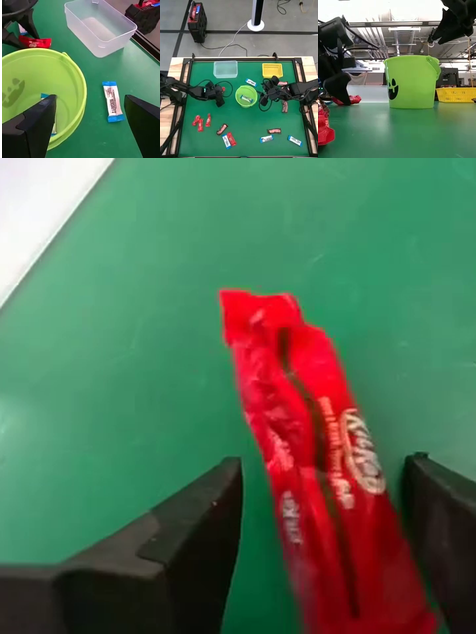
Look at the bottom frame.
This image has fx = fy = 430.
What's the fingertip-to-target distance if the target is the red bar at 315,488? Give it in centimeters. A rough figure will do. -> 2
